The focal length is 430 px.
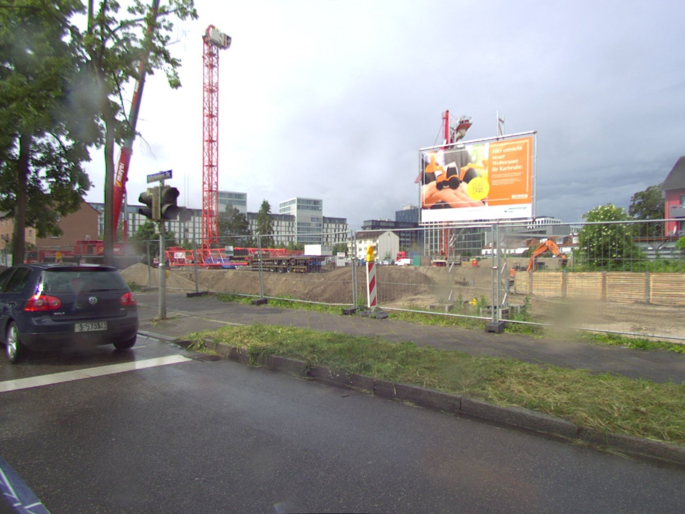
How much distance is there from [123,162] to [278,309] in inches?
2325

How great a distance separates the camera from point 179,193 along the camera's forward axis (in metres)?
9.82

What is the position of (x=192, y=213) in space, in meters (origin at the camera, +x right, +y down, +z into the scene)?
(-3.63, -1.03, 10.26)

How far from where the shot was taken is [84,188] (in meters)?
19.2

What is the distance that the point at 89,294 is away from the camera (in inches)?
225

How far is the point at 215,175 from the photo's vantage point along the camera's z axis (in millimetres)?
78409

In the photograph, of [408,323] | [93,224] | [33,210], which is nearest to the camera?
[408,323]

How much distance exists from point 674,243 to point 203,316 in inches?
1834

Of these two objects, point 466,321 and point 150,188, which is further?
point 150,188

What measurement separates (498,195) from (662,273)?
105 feet

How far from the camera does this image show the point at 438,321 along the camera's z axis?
30.1ft

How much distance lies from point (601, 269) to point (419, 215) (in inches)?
1310

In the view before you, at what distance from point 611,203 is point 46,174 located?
40.7 meters

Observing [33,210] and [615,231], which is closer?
[33,210]

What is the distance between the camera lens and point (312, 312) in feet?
35.1

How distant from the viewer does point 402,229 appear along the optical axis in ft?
31.1

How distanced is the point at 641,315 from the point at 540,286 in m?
12.6

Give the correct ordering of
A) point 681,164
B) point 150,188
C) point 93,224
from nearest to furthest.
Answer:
1. point 150,188
2. point 681,164
3. point 93,224

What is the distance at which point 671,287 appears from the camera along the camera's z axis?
34044 millimetres

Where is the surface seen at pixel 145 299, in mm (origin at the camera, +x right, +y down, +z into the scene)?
(-2934, 617, 6319)

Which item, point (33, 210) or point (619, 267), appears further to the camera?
point (619, 267)

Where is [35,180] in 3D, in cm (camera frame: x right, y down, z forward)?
(-1341, -322, 1846)

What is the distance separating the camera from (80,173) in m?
18.6
